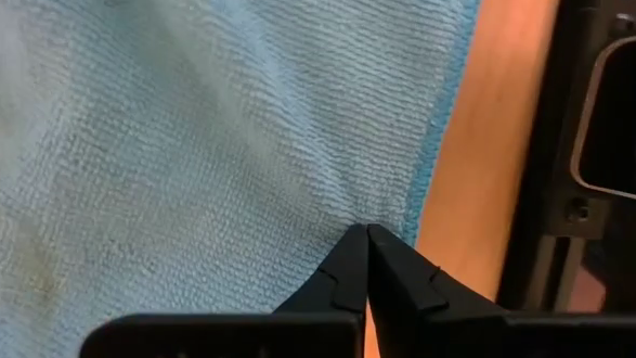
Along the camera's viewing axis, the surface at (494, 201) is 119 mm out.
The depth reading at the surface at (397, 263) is 74 mm.
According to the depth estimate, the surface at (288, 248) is 108 mm from the camera.
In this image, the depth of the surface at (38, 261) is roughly 97 mm.
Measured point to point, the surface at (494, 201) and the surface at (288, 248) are 72 mm apart.
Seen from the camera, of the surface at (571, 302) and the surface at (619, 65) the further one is the surface at (571, 302).
